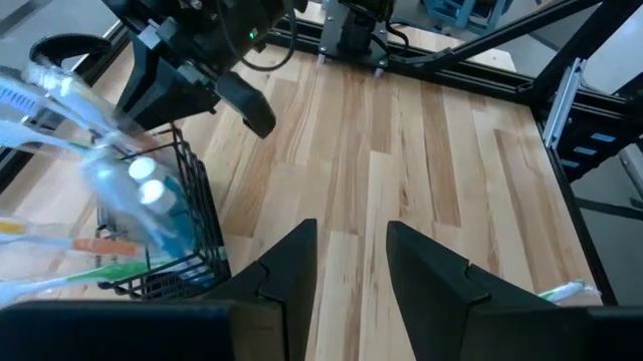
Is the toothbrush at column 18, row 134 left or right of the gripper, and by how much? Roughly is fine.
8 inches left
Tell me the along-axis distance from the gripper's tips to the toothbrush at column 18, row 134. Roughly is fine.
5 inches
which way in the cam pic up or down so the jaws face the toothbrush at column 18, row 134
up
